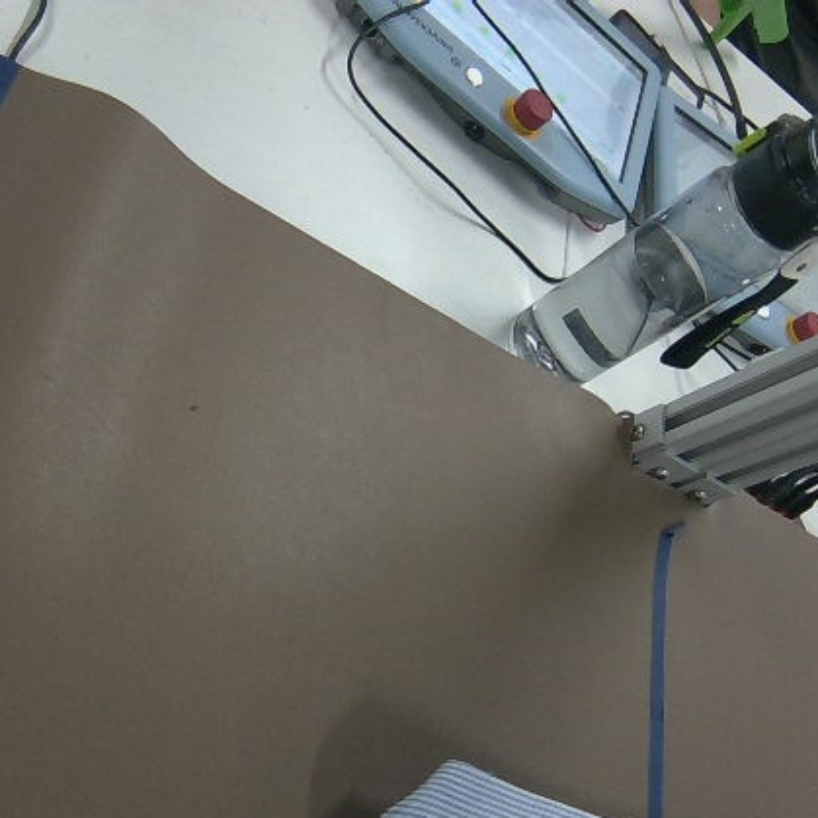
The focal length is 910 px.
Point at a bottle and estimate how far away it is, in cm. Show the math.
Pixel: (729, 233)
Edges: (660, 213), (725, 299)
Size in pixels = √((725 − 660)² + (299 − 213)²) = 108 px
Real size ≈ 6.6 cm
Depth = focal length × real size ÷ size in pixels = 910 × 6.6 ÷ 108 = 55.6 cm
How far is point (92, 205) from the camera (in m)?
0.378
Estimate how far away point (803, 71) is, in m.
1.271
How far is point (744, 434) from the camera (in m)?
0.469
